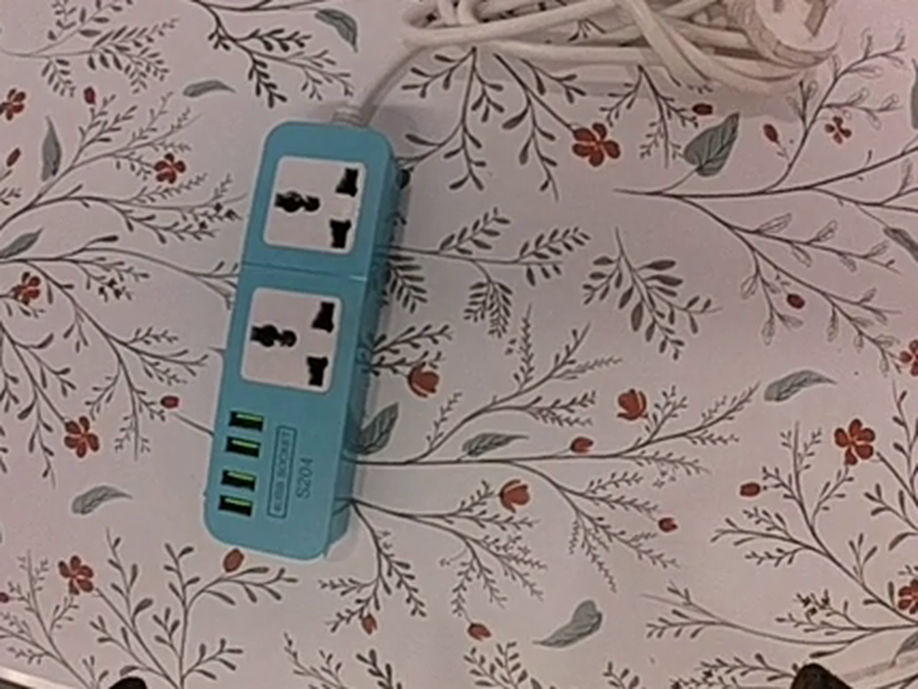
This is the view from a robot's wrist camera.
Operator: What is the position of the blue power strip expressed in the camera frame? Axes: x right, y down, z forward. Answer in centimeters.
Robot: (-5.9, 1.2, 25.4)
